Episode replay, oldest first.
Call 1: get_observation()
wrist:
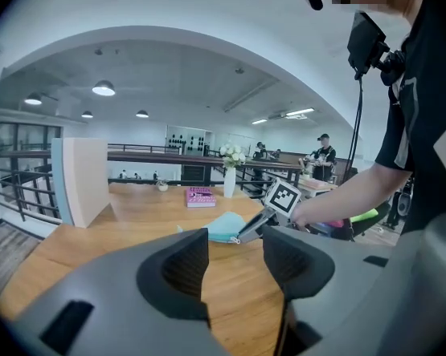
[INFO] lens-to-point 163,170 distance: 586 cm
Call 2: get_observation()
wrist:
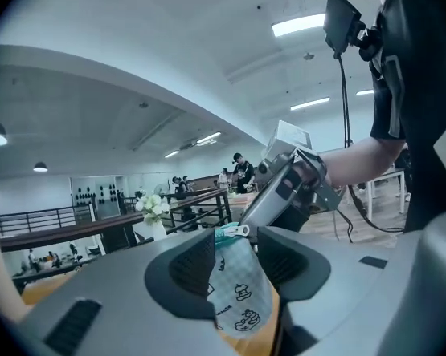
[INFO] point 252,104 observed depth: 354 cm
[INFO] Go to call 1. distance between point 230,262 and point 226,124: 601 cm
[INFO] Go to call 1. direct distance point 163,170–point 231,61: 542 cm
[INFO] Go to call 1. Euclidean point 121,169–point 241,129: 606 cm
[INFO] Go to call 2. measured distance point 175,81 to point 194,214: 223 cm
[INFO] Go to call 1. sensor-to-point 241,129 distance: 532 cm
